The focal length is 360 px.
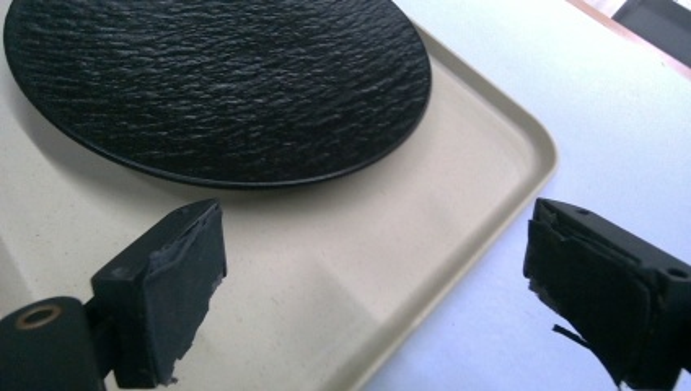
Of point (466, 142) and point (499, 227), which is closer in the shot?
point (499, 227)

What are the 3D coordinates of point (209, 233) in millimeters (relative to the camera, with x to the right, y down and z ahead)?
(-32, 9, 84)

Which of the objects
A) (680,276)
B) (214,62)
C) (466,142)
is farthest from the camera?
(466,142)

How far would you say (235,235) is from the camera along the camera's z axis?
151 mm

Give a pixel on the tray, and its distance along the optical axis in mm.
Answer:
(489, 188), 200 mm

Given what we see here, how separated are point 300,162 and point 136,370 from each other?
106mm

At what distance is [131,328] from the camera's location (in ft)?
0.198

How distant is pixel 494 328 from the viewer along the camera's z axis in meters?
0.157

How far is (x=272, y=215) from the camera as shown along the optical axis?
160 millimetres

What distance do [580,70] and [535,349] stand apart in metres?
0.256

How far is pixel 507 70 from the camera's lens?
27.4cm

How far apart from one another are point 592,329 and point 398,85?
158 mm

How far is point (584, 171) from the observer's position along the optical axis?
0.229 meters

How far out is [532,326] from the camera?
0.162 m

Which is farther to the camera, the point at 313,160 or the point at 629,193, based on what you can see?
the point at 629,193

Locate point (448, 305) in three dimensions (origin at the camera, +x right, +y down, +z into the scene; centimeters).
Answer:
(4.6, 4.9, 15.7)

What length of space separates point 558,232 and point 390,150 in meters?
0.096

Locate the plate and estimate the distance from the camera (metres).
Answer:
(220, 80), 0.176 metres

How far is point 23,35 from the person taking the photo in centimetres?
15.7
